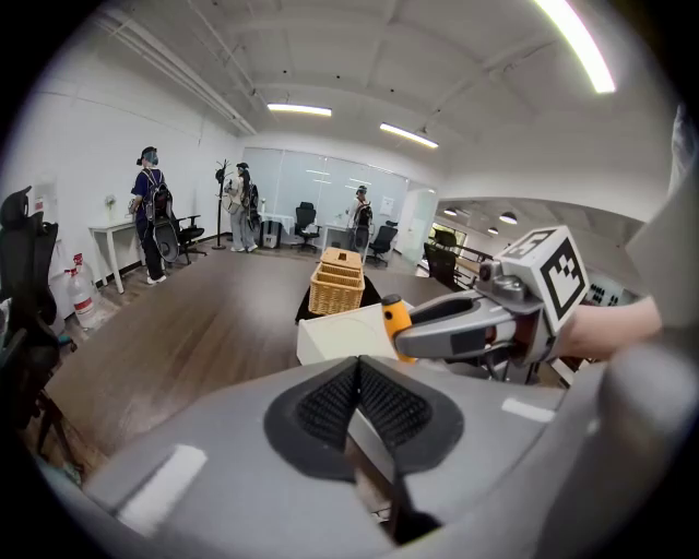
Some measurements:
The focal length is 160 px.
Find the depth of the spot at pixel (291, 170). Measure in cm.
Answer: Approximately 322.1 centimetres.
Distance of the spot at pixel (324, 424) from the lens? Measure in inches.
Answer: Maybe 2.5 inches.
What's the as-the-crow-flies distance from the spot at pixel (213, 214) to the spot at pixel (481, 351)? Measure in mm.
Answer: About 4300 millimetres, straight-line.
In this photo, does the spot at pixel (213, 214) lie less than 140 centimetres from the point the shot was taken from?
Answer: No
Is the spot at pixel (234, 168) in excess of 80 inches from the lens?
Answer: Yes
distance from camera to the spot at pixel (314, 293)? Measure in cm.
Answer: I'd say 37.9 centimetres.
